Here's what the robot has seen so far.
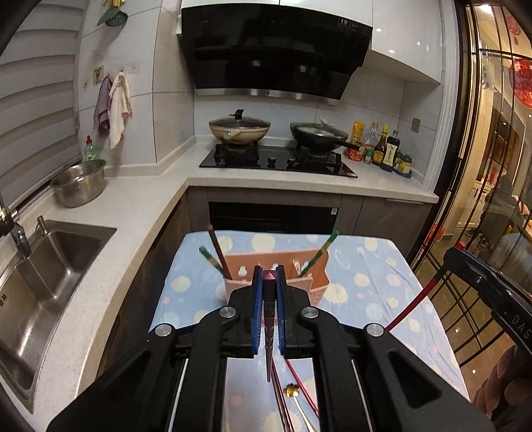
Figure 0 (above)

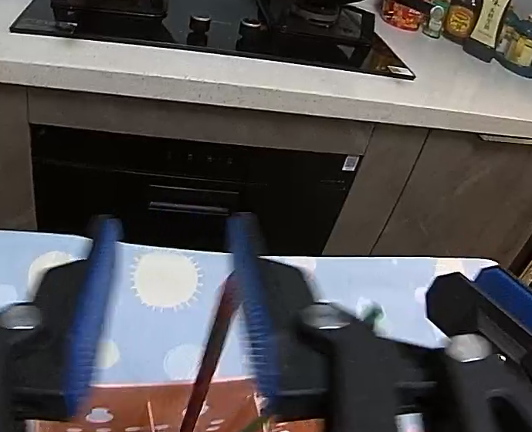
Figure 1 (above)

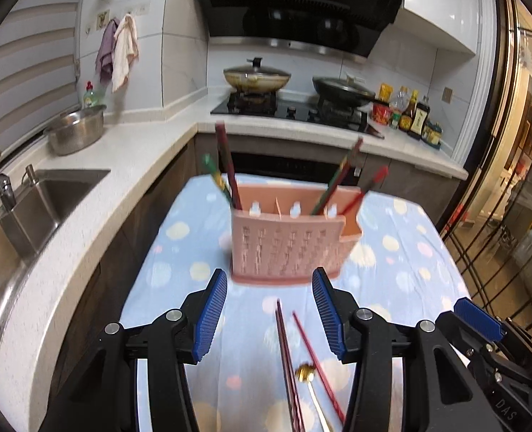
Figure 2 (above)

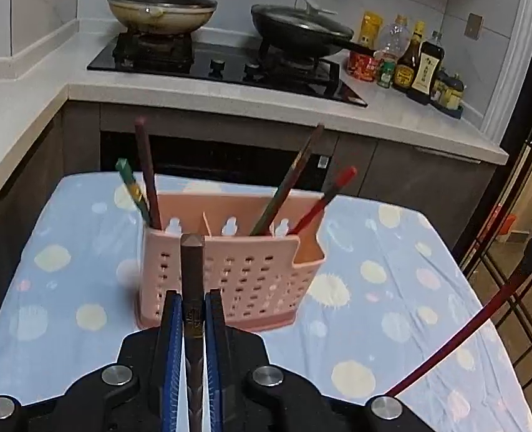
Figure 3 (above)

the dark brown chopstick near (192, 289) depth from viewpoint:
0.11 m
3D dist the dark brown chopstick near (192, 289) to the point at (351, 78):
1.32 m
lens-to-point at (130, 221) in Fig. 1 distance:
0.88 m
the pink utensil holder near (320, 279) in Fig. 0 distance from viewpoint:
0.38 m
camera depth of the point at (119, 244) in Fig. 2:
0.38 m
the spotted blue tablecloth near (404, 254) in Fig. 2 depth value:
0.41 m
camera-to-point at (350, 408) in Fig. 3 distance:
0.08 m
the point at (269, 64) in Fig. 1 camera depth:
0.78 m
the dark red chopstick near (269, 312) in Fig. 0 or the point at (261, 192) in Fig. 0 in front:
The dark red chopstick near (269, 312) in Fig. 0
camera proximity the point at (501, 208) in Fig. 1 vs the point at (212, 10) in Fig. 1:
The point at (212, 10) in Fig. 1
